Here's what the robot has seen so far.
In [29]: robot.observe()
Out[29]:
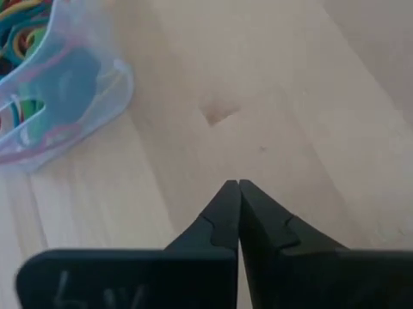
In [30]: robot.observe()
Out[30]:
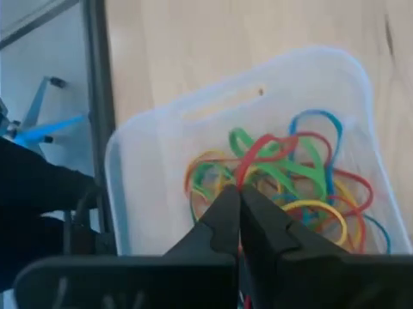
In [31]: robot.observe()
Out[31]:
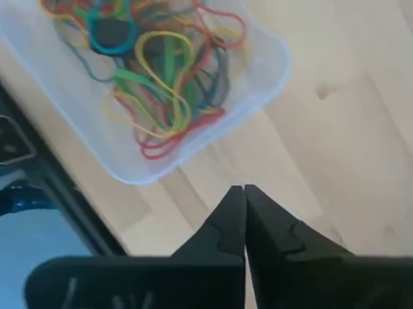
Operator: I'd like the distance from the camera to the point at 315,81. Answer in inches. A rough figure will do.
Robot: Maybe 10 in.
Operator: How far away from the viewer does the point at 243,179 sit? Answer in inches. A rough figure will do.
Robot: Somewhere near 10 in.
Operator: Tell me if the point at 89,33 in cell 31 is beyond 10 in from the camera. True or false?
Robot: false
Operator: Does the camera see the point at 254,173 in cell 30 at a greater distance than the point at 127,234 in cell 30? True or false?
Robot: false
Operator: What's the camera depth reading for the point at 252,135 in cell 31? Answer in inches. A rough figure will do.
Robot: Depth: 10 in.
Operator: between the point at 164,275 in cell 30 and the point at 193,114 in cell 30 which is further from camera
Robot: It would be the point at 193,114 in cell 30.
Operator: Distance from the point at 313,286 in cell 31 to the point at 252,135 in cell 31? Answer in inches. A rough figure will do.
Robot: Looks like 8 in.
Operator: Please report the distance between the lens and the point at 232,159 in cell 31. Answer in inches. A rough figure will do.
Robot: Roughly 10 in from the viewpoint.
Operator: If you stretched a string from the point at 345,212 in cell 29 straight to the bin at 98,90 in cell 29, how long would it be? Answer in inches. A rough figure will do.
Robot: Just about 7 in.
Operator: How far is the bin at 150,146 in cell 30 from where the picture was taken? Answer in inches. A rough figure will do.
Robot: 10 in or so.
